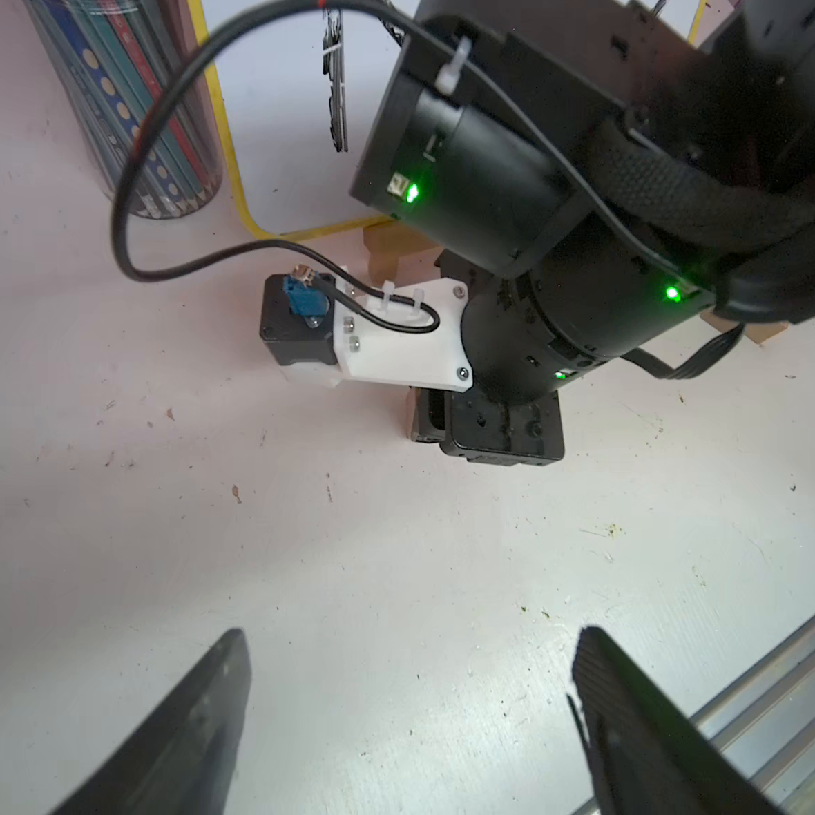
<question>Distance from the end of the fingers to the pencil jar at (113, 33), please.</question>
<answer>My estimate: 289 millimeters.</answer>
